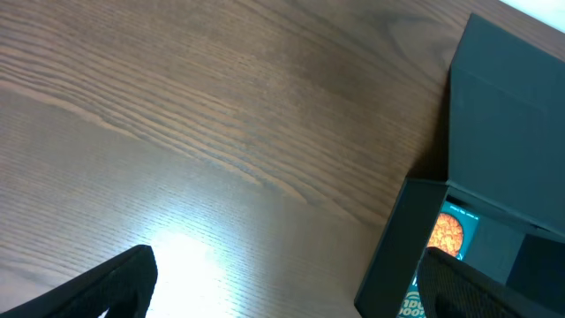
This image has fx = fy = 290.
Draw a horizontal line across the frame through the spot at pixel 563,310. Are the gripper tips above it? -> Yes.
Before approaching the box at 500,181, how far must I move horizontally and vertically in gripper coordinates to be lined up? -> 24.4 cm to the right, 9.1 cm down.
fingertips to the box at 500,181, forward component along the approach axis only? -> 20.7 cm.
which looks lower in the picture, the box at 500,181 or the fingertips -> The fingertips.
